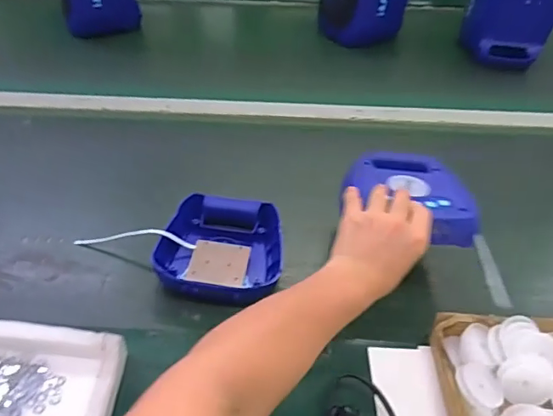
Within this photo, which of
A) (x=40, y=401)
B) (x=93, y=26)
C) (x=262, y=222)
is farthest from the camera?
(x=93, y=26)

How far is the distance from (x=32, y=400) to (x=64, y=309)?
158 millimetres

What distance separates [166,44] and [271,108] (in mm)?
477

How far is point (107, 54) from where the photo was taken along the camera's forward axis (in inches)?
51.34

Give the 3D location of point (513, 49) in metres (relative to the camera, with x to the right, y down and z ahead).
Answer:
(0.485, -0.317, 1.144)

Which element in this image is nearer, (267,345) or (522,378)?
(267,345)

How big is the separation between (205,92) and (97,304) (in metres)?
0.900

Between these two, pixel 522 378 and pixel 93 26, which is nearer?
pixel 522 378

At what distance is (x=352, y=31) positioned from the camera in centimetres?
119.5

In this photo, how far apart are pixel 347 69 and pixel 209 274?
951 mm

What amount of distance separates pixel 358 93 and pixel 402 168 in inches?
31.56

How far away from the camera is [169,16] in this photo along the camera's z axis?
1.324 m

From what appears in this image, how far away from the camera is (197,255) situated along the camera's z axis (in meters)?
0.669

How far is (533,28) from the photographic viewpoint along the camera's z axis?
3.633ft

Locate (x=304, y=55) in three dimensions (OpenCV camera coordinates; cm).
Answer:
(6.7, -39.6, 142.2)

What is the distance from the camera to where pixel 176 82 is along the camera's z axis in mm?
1388

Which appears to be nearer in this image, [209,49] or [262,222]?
[262,222]

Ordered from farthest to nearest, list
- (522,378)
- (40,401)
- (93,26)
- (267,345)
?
(93,26)
(522,378)
(40,401)
(267,345)

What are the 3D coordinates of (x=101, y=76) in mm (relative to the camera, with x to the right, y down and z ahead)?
(-465, -338, 1341)

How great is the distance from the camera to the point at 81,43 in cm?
127.8

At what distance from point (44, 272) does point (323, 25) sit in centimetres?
89.9

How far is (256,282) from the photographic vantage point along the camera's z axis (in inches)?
25.46

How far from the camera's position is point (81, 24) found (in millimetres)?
1165
